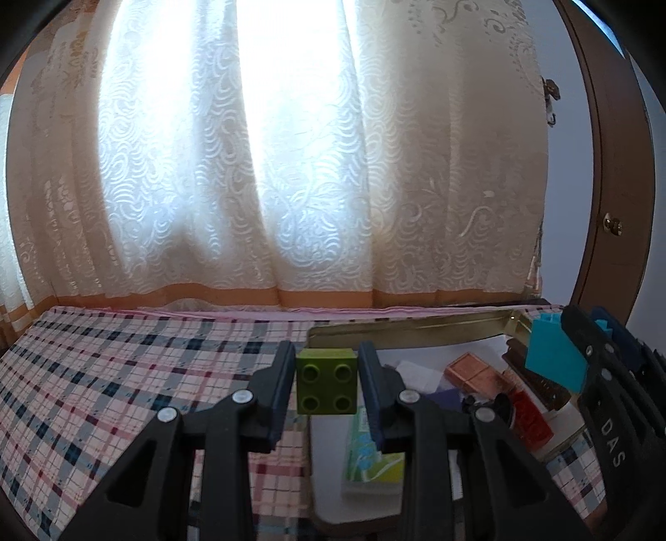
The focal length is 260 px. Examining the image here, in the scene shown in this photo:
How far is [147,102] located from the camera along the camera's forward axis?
241 mm

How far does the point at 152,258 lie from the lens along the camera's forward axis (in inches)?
13.98

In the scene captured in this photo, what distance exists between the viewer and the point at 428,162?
0.940 feet

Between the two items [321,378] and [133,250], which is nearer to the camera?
[321,378]

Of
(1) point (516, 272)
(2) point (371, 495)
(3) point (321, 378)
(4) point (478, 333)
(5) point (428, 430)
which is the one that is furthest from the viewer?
(1) point (516, 272)

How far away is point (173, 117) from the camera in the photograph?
0.268 metres

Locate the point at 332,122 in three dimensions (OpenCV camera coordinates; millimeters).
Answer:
(8, -192, 257)

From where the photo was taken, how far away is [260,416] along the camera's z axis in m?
0.071

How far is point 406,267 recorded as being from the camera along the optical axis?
0.362 m

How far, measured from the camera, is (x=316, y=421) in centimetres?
20.4

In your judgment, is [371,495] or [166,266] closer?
[371,495]

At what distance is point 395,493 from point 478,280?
1.178 ft

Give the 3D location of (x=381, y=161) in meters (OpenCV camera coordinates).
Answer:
(0.074, -0.163, 0.303)

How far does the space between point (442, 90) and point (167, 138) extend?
400 mm

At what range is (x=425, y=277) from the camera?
369mm

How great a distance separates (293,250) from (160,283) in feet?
0.820

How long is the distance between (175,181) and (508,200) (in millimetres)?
516

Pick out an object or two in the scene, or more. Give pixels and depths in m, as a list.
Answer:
- checked cloth (125,366): 0.250 m
